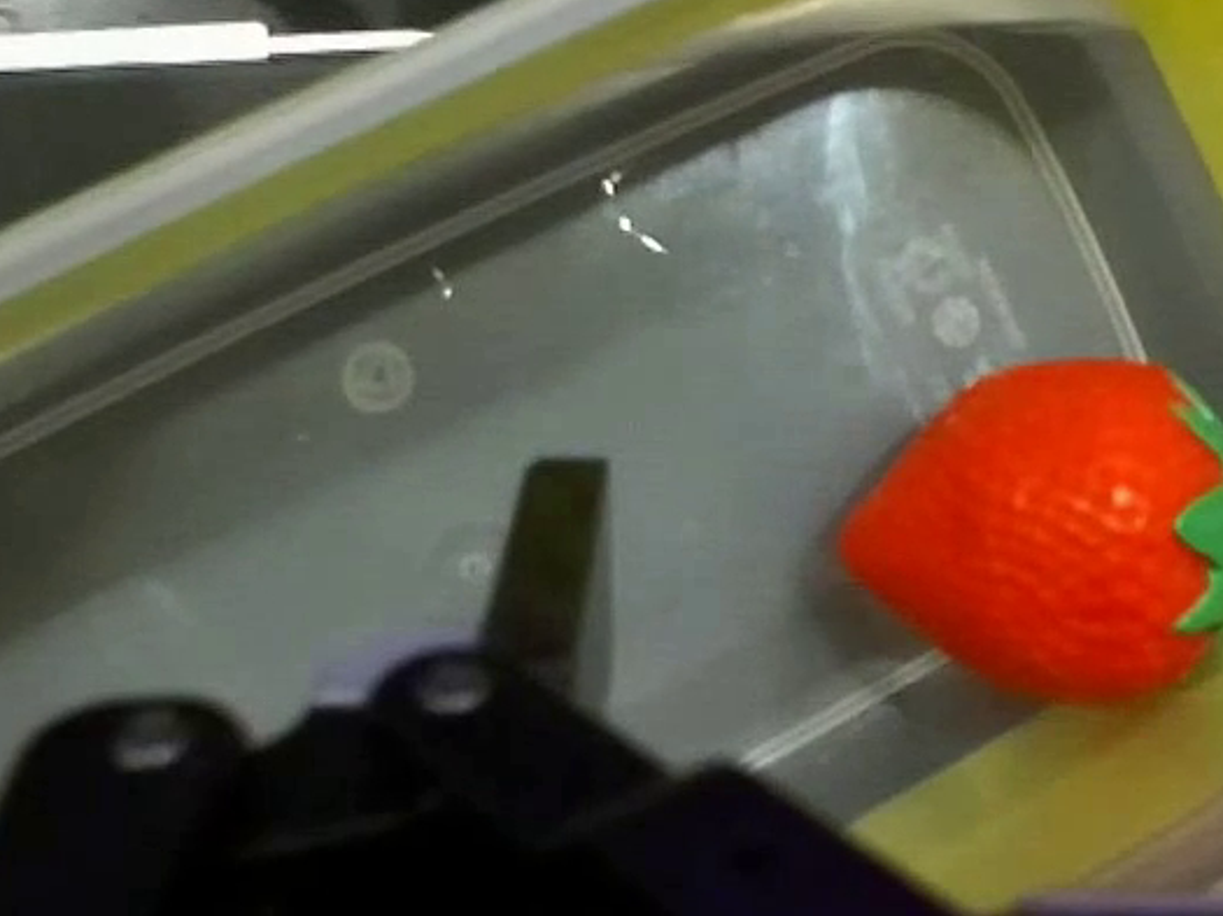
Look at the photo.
> 9 centimetres wide hole, the red toy strawberry near (1049,532) pass or not
yes
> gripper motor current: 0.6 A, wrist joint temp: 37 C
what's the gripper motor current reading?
The gripper motor current is 0.6 A.
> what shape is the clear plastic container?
Rectangular with rounded corners
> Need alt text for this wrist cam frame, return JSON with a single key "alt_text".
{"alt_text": "A red toy strawberry with green leaves at the right end of a clear plastic container, with dark gripper parts in the foreground."}
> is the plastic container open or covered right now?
The container is open at the top.
